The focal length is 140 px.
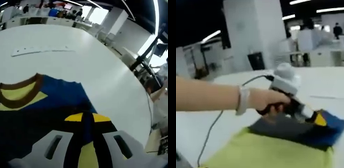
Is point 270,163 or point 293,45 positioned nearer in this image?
point 270,163

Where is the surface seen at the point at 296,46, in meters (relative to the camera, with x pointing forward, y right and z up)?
(2.891, 0.727, 0.790)

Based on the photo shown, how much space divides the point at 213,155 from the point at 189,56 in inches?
249.26

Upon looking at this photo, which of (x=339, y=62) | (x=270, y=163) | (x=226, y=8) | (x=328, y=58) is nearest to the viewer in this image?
(x=270, y=163)

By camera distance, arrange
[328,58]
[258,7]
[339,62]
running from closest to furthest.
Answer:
[328,58] < [339,62] < [258,7]

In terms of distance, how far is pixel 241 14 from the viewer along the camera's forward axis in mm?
3180

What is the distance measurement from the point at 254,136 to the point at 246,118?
0.162 metres

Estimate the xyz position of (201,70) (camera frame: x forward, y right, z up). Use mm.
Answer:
(6185, -2653, 661)

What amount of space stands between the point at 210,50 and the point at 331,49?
5466 millimetres

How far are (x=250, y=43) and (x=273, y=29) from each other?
0.640 metres

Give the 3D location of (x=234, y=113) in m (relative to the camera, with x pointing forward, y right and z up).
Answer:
(0.725, -0.134, -0.147)

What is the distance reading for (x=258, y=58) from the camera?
3062mm

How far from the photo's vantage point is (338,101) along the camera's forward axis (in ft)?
1.833

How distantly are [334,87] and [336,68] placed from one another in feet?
1.423

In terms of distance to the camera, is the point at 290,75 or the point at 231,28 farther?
the point at 231,28

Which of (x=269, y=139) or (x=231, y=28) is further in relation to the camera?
(x=231, y=28)

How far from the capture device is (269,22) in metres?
3.209

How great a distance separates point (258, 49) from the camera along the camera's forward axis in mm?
3183

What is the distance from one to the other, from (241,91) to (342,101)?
0.463 metres

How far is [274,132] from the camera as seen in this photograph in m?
0.473

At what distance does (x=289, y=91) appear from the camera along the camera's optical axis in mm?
340

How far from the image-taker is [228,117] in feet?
2.310

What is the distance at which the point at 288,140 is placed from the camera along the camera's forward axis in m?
0.412
